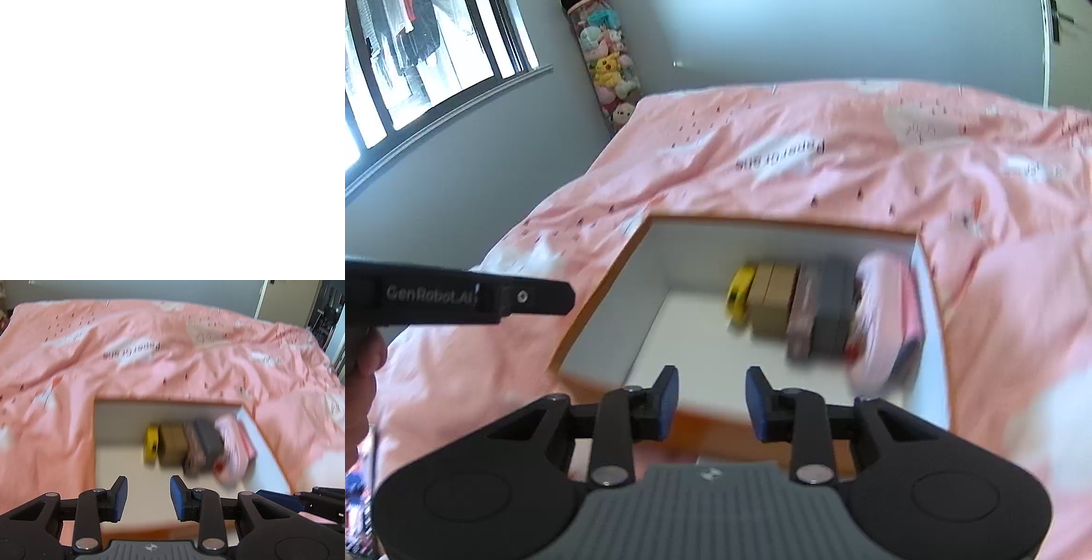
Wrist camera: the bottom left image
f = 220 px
Looking at this photo, what's the depth of the white box at <121, 415>? No need to be exact.

37 cm

What's the camera depth reading for the spot at pixel <255, 392>? No need to be exact.

64 cm

Tell me how far into the scene the spot at pixel <55, 373> sits, measured from the camera. No need to be exact.

52 cm

Estimate the distance that separates the spot at pixel <236, 447> and the spot at pixel <124, 446>. No need to be exact.

22 cm

Where along the depth axis is the spot at pixel <276, 378>, counting from the camera? No need to be exact.

72 cm

Please determine whether the spot at pixel <0, 488> is closer to the camera than the spot at pixel <124, 446>.

yes

